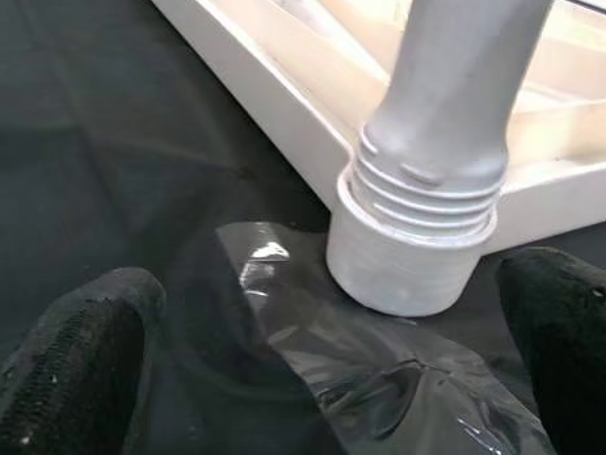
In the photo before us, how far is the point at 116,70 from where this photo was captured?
1.049 ft

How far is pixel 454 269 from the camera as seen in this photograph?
0.552ft

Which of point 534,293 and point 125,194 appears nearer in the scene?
point 534,293

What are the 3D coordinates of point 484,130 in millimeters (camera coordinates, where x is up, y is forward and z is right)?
(26, 143, 48)

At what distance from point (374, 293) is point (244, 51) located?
0.454 feet

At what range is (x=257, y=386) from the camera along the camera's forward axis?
0.516ft

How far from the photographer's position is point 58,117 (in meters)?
0.267

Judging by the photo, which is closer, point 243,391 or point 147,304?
point 147,304

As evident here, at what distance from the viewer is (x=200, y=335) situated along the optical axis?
169 mm

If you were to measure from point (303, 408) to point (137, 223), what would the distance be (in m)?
0.100

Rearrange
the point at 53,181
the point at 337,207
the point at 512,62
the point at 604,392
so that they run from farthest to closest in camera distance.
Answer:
the point at 53,181 → the point at 337,207 → the point at 512,62 → the point at 604,392

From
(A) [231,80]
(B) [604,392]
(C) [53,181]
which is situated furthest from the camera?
(A) [231,80]

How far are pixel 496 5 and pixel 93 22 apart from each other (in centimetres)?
34.3

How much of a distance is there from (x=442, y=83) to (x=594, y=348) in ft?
0.268

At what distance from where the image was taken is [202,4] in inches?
11.92

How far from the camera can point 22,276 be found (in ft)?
0.586

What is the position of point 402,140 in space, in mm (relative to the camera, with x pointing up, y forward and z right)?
(24, 150, 28)

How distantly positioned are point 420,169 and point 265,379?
0.250 feet

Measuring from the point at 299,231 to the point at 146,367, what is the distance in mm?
122

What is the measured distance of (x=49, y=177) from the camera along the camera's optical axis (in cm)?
22.6

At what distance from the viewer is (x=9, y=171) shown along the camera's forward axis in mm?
226

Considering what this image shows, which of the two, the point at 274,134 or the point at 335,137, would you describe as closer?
the point at 335,137

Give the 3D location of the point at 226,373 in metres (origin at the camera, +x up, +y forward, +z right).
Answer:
(-0.044, 0.159, -0.023)
